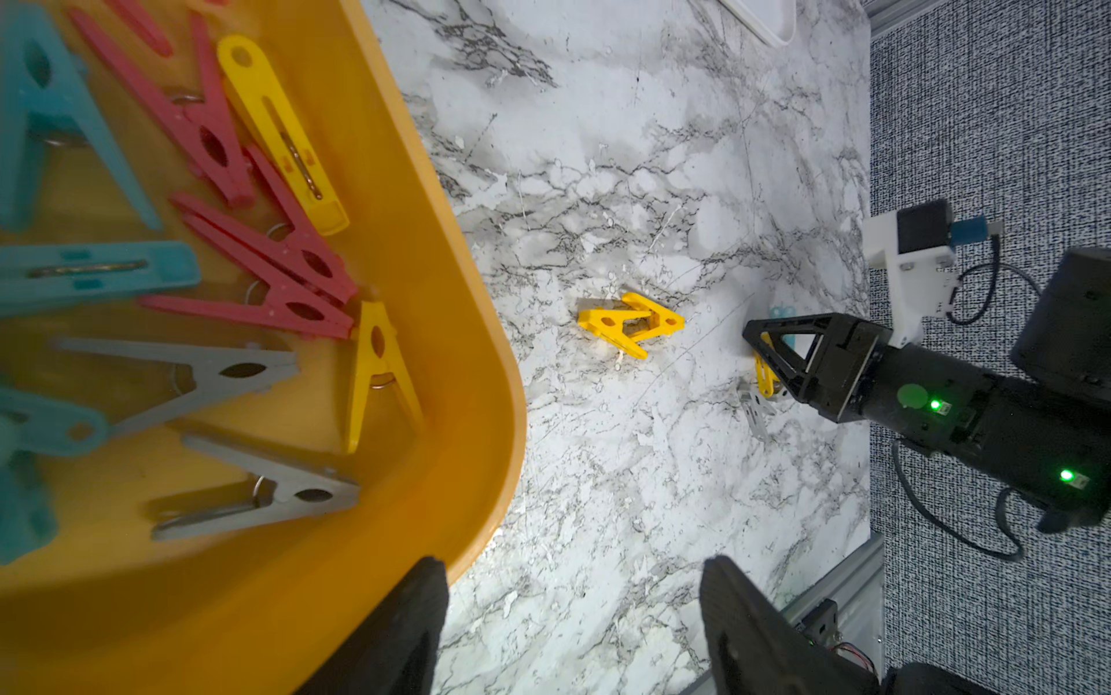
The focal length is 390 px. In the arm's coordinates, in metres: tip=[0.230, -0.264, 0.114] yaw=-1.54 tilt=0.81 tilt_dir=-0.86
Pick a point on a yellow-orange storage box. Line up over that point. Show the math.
Yellow-orange storage box: at (464, 314)
Spot straight below the gripper: (493, 523)
Offset right in the picture ≈ -0.005 m
Offset up in the picture ≈ 0.063 m
Picture right, in the arm's axes = (cos(yaw), sin(yaw)) = (cos(-1.54), sin(-1.54)) = (0.031, -1.000)
Picture up, in the arm's axes = (-sin(yaw), cos(yaw)) = (1.000, 0.031)
Move = offset right * picture right + offset up * picture up = -0.005 * (0.031, -1.000) + 0.063 * (1.000, 0.031) = (0.063, 0.007) m
Target = tip + move = (0.230, -0.264) + (0.063, 0.007) = (0.293, -0.257) m
Distance to move = sqrt(0.063^2 + 0.007^2) = 0.063 m
Lined up before moving (within 0.02 m)? 0.063 >= 0.02, so no
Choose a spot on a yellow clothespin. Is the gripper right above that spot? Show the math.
Yellow clothespin: at (644, 329)
Spot straight below the gripper: (493, 523)
Offset right in the picture ≈ 0.142 m
Offset up in the picture ≈ 0.066 m
Picture right, in the arm's axes = (cos(yaw), sin(yaw)) = (cos(-1.54), sin(-1.54)) = (0.031, -1.000)
Picture up, in the arm's axes = (-sin(yaw), cos(yaw)) = (1.000, 0.031)
Move = offset right * picture right + offset up * picture up = 0.142 * (0.031, -1.000) + 0.066 * (1.000, 0.031) = (0.070, -0.140) m
Target = tip + move = (0.230, -0.264) + (0.070, -0.140) = (0.300, -0.404) m
Distance to move = sqrt(0.070^2 + (-0.140)^2) = 0.157 m
Lined up (within 0.02 m)? 0.157 >= 0.02, so no
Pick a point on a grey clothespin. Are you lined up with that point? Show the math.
Grey clothespin: at (753, 412)
Spot straight below the gripper: (493, 523)
Offset right in the picture ≈ 0.289 m
Offset up in the picture ≈ 0.001 m
Picture right, in the arm's axes = (cos(yaw), sin(yaw)) = (cos(-1.54), sin(-1.54)) = (0.031, -1.000)
Picture up, in the arm's axes = (-sin(yaw), cos(yaw)) = (1.000, 0.031)
Move = offset right * picture right + offset up * picture up = 0.289 * (0.031, -1.000) + 0.001 * (1.000, 0.031) = (0.010, -0.289) m
Target = tip + move = (0.230, -0.264) + (0.010, -0.289) = (0.240, -0.553) m
Distance to move = sqrt(0.010^2 + (-0.289)^2) = 0.289 m
Lined up (within 0.02 m)? 0.289 >= 0.02, so no
